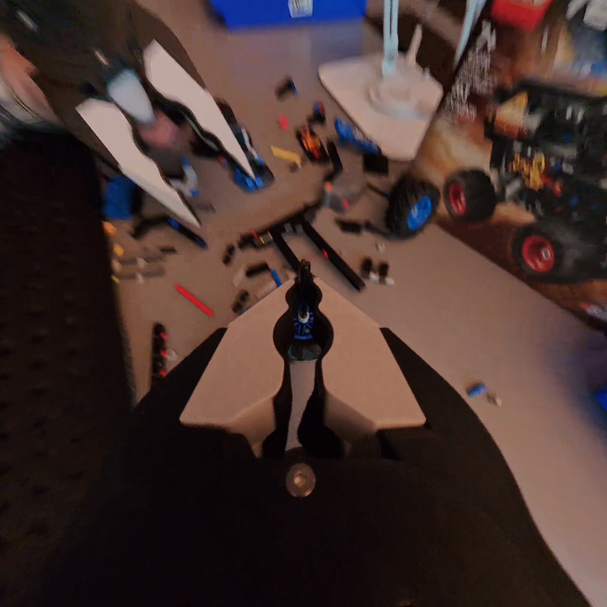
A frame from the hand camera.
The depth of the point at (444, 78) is 417 millimeters.
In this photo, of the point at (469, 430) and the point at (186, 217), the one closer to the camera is the point at (469, 430).
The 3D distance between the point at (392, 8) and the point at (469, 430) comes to 517 millimeters.
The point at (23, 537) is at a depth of 152 millimeters.
